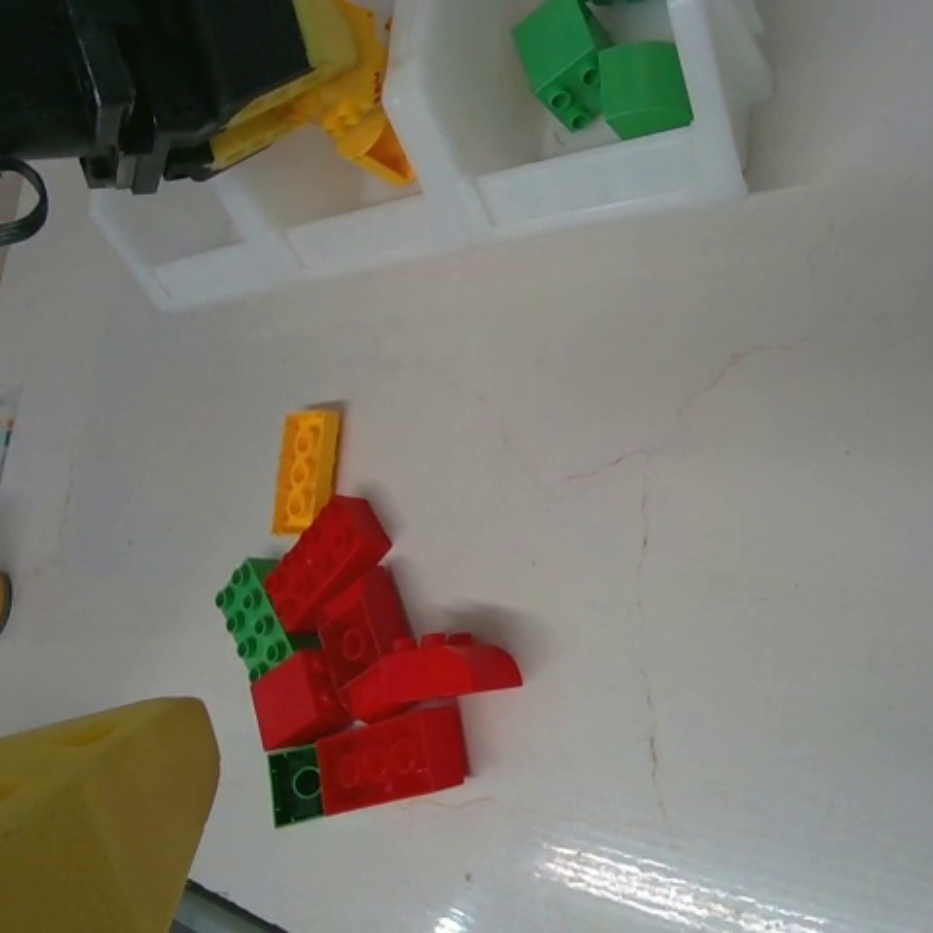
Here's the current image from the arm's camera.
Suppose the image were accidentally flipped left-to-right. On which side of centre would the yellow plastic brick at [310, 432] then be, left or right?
right
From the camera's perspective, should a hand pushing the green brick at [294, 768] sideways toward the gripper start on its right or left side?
left
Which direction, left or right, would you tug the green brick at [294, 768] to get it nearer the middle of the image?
right
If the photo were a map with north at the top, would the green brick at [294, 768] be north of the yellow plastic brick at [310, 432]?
no
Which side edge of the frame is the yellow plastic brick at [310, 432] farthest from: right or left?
right
